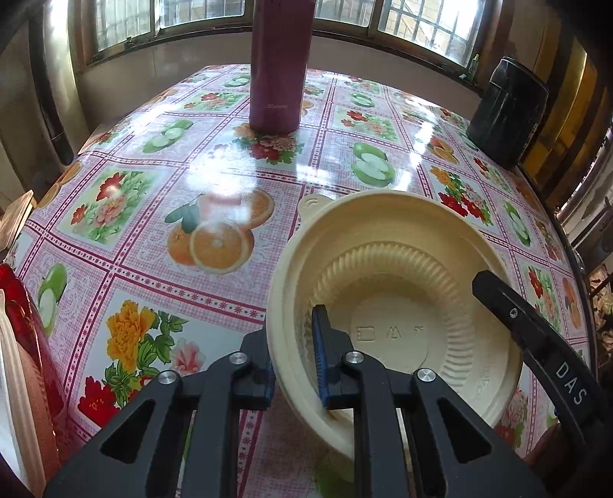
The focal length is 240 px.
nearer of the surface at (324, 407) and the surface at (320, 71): The surface at (324, 407)
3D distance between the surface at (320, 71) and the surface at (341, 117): 284mm
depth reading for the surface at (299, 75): 200mm
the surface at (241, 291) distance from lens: 139mm
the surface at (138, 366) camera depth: 102mm
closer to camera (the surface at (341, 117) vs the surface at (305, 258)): The surface at (305, 258)
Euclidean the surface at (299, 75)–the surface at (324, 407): 275mm
